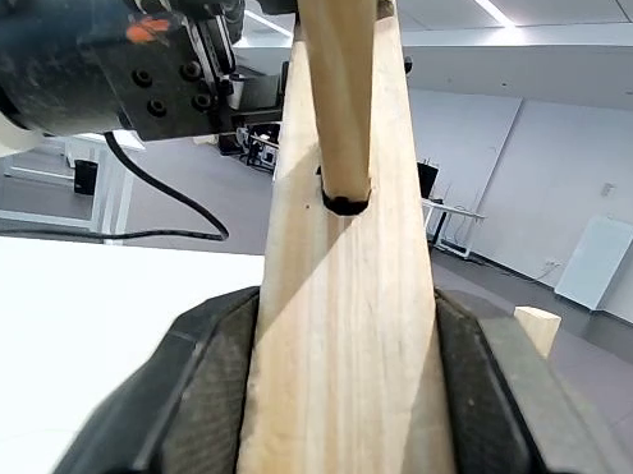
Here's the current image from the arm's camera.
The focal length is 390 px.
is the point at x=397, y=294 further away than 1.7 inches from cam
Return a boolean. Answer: True
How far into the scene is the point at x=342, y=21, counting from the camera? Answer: 2.8 inches.
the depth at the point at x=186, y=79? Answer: 6.2 inches.
